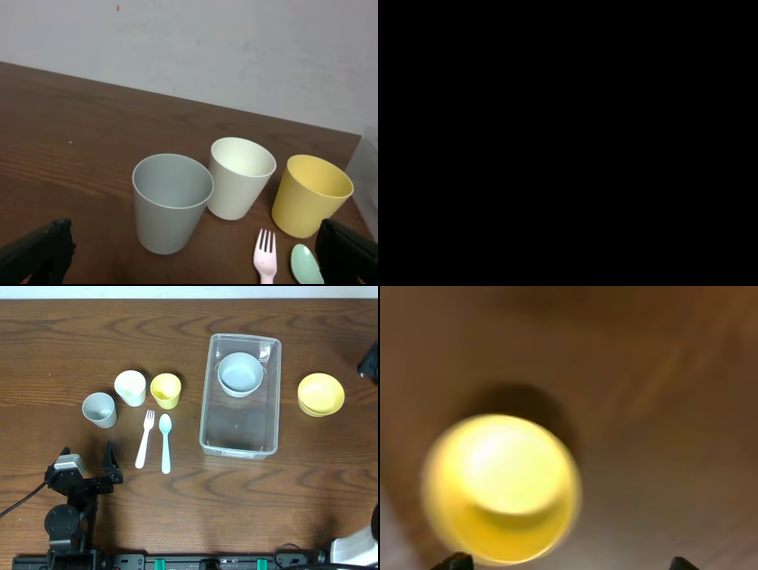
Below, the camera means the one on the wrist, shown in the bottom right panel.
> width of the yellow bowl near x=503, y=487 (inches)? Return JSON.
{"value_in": 5.9}
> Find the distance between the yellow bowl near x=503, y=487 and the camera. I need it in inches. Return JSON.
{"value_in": 11.4}
